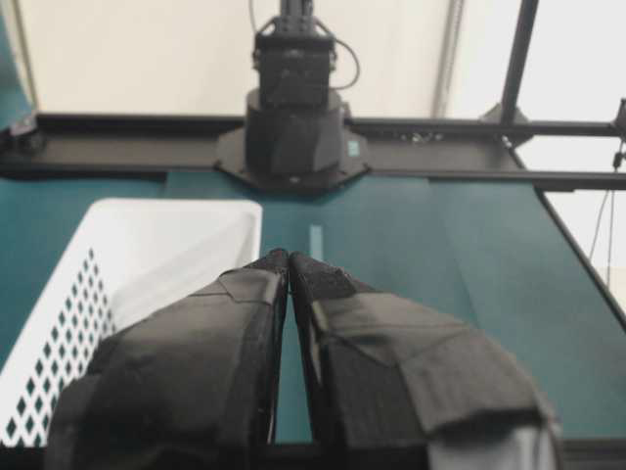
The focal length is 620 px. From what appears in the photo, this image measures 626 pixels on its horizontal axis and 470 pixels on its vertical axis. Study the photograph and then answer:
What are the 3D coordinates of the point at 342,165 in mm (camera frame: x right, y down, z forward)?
(54, -81, 780)

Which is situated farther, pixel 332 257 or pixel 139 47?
pixel 139 47

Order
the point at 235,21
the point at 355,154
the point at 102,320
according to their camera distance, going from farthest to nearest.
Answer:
1. the point at 235,21
2. the point at 355,154
3. the point at 102,320

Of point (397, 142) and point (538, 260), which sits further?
point (397, 142)

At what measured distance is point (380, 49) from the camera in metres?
1.391

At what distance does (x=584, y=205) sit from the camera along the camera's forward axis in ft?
5.542

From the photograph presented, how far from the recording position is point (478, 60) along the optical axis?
141.7 cm

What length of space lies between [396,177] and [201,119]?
304 millimetres

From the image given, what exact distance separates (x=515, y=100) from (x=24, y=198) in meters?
0.674

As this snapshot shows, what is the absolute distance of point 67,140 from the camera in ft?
2.880

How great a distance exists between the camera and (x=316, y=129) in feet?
2.401

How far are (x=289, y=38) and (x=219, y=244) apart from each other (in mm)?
274

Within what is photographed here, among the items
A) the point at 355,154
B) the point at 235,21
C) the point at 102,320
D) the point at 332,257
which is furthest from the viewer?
the point at 235,21

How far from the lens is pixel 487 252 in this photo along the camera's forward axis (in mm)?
670

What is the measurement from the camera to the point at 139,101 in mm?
1462

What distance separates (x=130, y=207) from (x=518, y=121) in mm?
628

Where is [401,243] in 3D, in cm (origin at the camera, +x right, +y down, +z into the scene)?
(11.1, 1.4, 67.7)

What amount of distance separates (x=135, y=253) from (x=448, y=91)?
3.609 feet

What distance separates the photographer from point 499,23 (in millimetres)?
1372

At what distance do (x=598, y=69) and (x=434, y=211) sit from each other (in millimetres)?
1065

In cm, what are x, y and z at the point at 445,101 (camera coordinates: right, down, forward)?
(34.1, -30.2, 145.2)

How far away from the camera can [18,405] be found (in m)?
0.357

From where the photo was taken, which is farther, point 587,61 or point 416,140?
point 587,61
